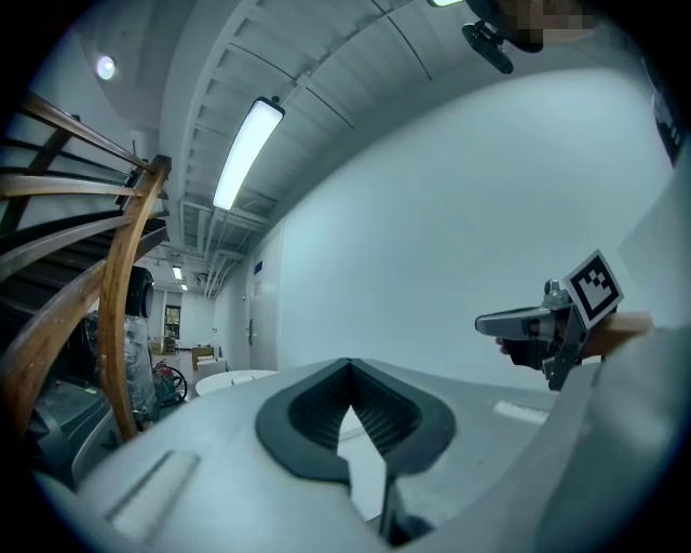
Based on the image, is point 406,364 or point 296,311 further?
point 296,311

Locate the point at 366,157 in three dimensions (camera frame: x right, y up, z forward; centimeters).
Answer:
(11.2, 74.6, 86.9)

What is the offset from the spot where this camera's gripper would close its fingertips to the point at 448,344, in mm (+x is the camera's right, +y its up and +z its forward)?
(328, -168, 368)

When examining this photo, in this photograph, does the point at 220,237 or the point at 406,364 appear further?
the point at 220,237

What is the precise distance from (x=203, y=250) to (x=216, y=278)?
3.731 ft

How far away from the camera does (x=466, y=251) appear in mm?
481

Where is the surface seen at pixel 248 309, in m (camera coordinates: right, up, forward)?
(-1.255, -0.394, 1.863)

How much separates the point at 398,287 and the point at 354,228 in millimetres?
405

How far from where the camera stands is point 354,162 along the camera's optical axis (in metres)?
0.934

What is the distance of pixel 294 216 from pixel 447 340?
1415 millimetres

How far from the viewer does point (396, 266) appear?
2.147ft

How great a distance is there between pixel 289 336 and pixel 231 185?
1.323 metres

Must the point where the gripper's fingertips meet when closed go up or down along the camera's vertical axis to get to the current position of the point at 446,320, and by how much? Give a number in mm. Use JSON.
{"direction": "down", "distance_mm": 89}

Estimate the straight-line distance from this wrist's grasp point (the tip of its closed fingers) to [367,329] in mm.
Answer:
622

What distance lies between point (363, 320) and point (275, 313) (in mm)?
913

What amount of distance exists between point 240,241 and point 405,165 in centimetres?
251.4

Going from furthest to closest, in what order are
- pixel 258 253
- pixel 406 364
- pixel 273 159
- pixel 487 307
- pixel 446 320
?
pixel 258 253, pixel 273 159, pixel 406 364, pixel 446 320, pixel 487 307

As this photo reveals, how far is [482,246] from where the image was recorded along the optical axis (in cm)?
44.8

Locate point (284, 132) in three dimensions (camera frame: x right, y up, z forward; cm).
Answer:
(-51.6, 118.4, 101.3)

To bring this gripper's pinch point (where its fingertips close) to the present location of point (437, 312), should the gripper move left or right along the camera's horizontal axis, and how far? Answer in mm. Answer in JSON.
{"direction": "right", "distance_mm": 303}

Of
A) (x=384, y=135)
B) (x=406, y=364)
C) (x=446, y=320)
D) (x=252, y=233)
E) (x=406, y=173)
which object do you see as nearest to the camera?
(x=446, y=320)

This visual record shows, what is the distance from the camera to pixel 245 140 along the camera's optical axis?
0.765 metres

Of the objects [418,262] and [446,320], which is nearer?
[446,320]

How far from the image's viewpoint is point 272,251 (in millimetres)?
1566

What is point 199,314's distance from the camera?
3.389 m

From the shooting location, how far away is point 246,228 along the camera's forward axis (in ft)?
5.967

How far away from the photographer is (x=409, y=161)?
0.668 metres
